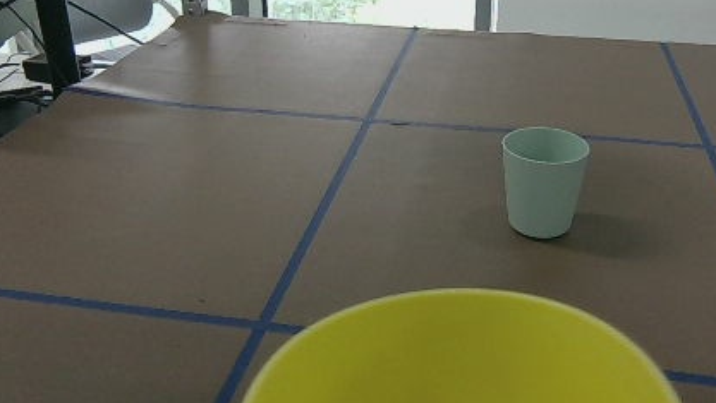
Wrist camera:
What's the range from the camera to the green cup at (543, 156)? Reply in plain English.

From where the picture was taken, the green cup at (543, 156) is about 756 millimetres away.

Determine the physical width of the green cup at (543, 156). Reply in plain English.

Width-wise, the green cup at (543, 156) comes in at 67 millimetres.

